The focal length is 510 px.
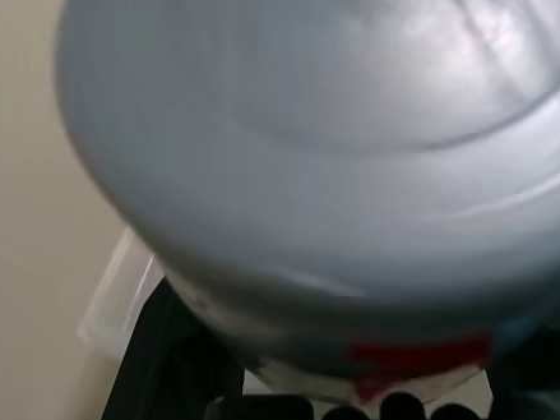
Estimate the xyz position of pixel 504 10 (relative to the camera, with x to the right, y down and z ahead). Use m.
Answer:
(0.022, -0.020, 0.047)

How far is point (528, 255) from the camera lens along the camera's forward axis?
0.142 feet

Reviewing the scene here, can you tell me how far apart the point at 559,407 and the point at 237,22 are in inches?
2.31

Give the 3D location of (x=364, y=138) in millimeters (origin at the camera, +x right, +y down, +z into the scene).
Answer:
(8, -7, 46)

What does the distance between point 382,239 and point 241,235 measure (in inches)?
0.49

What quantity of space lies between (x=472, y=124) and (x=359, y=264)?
0.055ft

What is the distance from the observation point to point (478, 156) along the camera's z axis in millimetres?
44

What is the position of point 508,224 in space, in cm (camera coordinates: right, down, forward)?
(2.0, 0.1, 4.3)

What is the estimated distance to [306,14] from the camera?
1.91 inches

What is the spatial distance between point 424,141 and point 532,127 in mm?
10

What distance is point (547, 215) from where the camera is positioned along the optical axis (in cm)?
4.3

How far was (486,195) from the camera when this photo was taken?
43mm

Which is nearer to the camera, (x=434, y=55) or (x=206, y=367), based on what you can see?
(x=434, y=55)

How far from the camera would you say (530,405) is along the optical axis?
0.061 metres

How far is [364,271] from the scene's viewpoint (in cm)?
4.4

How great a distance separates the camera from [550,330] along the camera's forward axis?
76mm

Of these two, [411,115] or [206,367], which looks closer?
[411,115]

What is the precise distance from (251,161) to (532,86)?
0.090 feet

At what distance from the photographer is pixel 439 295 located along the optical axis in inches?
1.76

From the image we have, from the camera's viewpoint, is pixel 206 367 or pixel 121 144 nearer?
pixel 121 144
